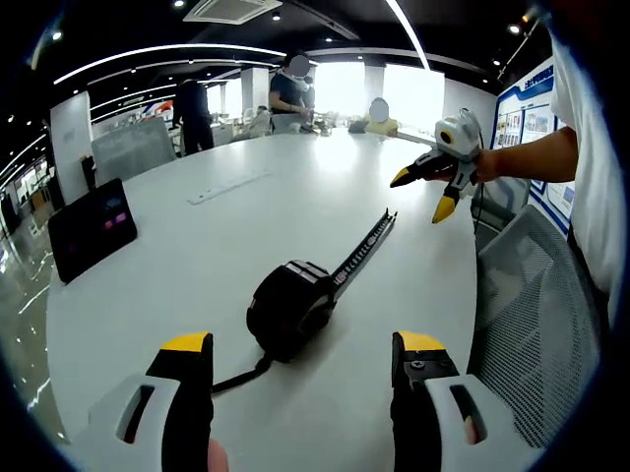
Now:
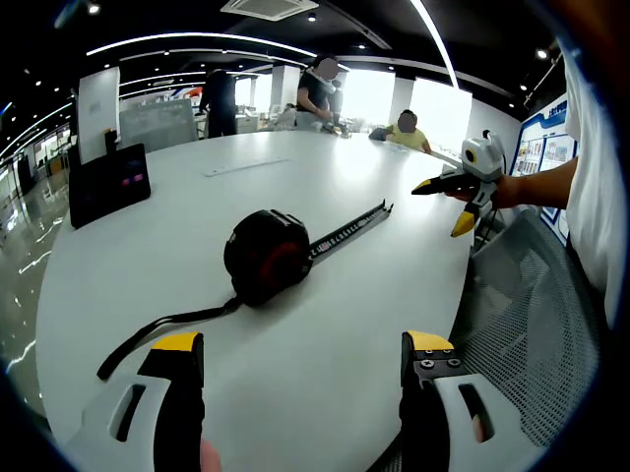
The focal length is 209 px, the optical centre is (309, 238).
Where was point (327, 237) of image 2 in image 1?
[341, 266]
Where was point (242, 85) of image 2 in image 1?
[212, 92]
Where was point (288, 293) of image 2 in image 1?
[317, 337]
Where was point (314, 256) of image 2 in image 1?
[334, 291]
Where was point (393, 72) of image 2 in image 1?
[362, 61]
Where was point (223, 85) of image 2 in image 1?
[196, 96]
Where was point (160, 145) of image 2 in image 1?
[138, 168]
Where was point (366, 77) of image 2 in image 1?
[336, 69]
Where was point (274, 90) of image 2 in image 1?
[244, 94]
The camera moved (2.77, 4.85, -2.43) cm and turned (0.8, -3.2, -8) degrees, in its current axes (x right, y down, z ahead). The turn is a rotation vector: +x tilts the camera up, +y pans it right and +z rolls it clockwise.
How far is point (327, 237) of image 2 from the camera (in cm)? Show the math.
Match in image 1: (341, 266)
Lens distortion: small
Corrected for the turn = (341, 266) rotated by (-0.8, 3.2, 8) degrees = (349, 274)
Shift in y = 274 - 237 = 37 px
Pixels from centre = 274 - 238 = 36 px
Depth = (focal length × move down - pixels from centre × move ahead) / shift = (209 × 4.85 - 36 × (-2.43)) / 37 = (1013.65 - (-87.48)) / 37 = 1101.13 / 37 = 29.8 cm
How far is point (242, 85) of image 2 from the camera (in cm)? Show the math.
Match in image 1: (212, 92)
Lens distortion: too large to triangulate
Depth ≈ 512.1 cm
